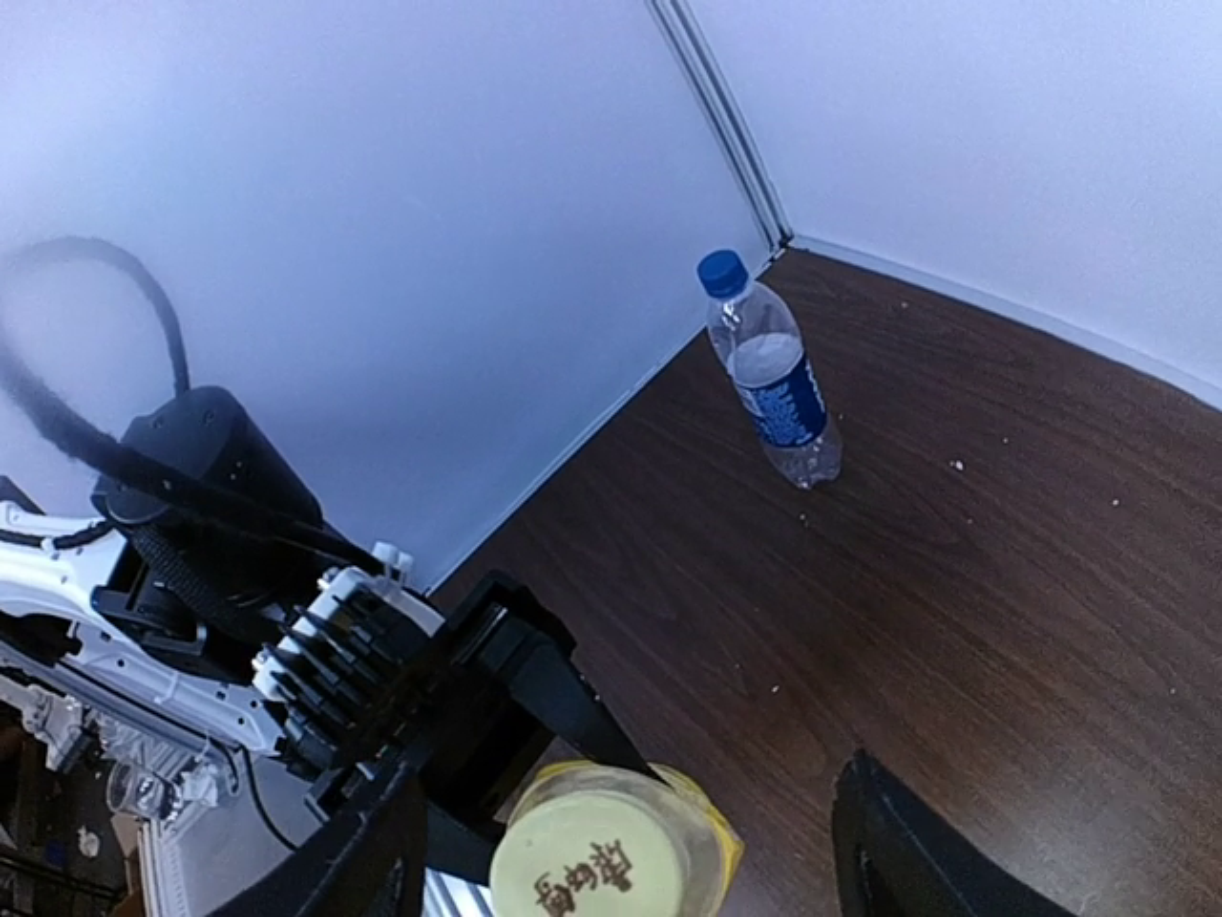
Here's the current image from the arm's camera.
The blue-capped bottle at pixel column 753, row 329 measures 57mm across.
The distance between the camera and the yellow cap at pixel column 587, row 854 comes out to 112mm.
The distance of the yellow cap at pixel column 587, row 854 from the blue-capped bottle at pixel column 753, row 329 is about 366mm.
